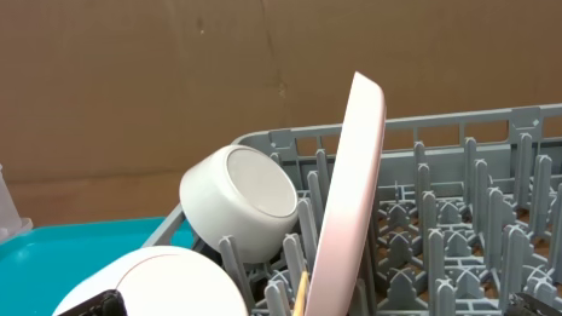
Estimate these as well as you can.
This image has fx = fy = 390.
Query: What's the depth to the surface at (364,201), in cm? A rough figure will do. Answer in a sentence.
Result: The surface at (364,201) appears at a camera distance of 19 centimeters.
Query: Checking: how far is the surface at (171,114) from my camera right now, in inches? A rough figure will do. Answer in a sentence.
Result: The camera is separated from the surface at (171,114) by 26 inches.
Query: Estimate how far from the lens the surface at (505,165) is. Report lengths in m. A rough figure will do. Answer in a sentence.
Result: The estimated depth of the surface at (505,165) from the camera is 0.42 meters.
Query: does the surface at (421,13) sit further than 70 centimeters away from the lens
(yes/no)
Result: No.
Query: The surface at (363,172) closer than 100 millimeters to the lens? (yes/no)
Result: No.
